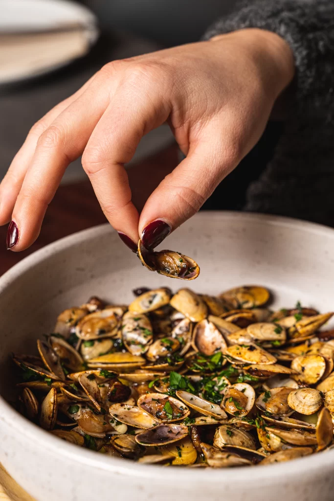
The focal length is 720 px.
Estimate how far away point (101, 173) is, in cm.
32.4
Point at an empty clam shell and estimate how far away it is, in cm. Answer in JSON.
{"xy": [162, 435], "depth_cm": 30.5}
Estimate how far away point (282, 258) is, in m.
0.402
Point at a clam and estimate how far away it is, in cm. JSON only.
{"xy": [168, 263], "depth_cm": 32.6}
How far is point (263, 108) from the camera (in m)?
0.358
